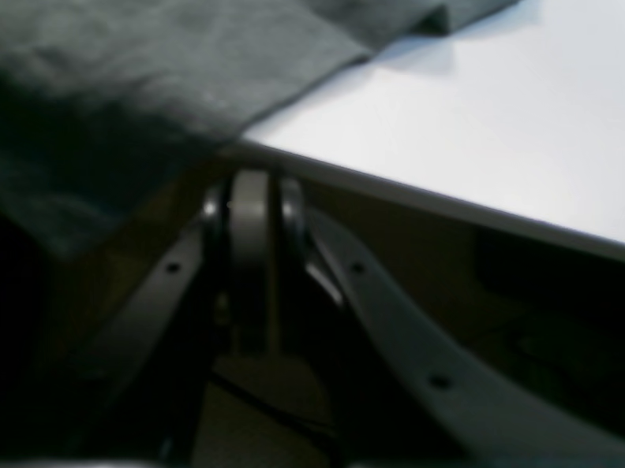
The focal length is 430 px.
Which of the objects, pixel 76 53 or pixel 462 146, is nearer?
pixel 76 53

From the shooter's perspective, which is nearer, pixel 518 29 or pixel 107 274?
pixel 518 29

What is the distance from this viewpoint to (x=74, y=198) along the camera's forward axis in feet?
0.297

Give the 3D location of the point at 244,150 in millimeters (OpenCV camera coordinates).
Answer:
(-17, -20, 102)

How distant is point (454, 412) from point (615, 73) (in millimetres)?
184

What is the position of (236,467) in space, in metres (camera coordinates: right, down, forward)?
(-0.132, 0.402, 0.732)

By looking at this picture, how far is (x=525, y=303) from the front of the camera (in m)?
1.068

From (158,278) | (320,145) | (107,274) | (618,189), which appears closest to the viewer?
(158,278)

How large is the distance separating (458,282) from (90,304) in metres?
0.789

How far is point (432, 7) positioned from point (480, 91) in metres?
0.031

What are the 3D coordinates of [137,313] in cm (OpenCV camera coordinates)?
(-2.9, 1.3, 6.9)

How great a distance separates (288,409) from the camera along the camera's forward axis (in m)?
0.800

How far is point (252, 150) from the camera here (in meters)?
0.103

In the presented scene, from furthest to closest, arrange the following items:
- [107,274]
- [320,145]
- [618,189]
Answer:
1. [107,274]
2. [618,189]
3. [320,145]

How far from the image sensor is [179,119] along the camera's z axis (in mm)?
94

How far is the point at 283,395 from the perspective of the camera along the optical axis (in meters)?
0.806

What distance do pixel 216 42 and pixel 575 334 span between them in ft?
3.918

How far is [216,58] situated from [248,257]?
0.171ft

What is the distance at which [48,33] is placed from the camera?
3.51 inches

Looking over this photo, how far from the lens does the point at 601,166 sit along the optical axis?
15.2cm

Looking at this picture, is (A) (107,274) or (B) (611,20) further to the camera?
(A) (107,274)

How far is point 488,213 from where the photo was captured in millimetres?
125

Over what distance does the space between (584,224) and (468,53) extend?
0.213 feet
